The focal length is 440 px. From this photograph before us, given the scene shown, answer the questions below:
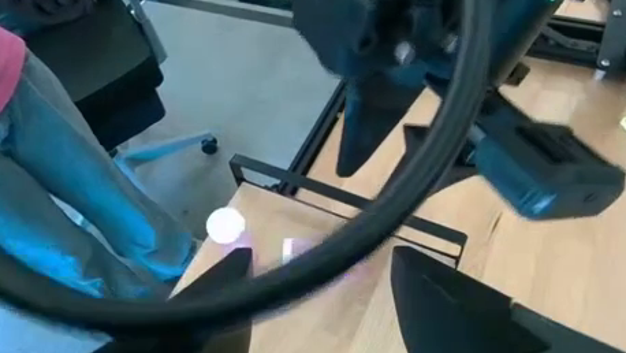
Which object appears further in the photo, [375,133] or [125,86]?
[125,86]

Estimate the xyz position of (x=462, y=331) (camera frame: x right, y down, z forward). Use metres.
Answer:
(0.026, 0.027, 0.076)

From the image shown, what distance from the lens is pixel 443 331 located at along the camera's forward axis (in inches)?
3.28

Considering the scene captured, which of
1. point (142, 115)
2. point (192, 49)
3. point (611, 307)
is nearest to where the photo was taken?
point (611, 307)

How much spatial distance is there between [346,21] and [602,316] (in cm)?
44.4

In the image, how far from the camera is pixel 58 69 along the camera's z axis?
1.091 metres

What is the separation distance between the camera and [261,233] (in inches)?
14.83

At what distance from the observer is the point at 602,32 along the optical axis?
64.4cm

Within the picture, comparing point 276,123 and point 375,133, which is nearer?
point 375,133

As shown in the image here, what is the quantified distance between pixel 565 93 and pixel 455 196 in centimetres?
22.6

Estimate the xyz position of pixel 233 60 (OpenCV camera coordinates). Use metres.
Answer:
(-0.369, -0.529, 2.004)

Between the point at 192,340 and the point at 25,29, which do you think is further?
the point at 25,29

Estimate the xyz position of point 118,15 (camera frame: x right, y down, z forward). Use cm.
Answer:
(-53.8, -44.3, 118.4)

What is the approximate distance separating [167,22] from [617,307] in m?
2.286

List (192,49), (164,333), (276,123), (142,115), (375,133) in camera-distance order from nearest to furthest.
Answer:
1. (164,333)
2. (375,133)
3. (142,115)
4. (276,123)
5. (192,49)

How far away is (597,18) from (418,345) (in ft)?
2.515

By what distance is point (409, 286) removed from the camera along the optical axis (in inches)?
3.91

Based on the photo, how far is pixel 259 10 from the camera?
2.196 meters

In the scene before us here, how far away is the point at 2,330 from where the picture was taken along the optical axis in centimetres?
138.0

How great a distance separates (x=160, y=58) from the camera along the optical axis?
1208 mm

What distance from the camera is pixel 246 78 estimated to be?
6.291ft

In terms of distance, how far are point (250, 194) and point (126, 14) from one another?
1018 millimetres

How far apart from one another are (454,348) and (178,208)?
1.568 meters
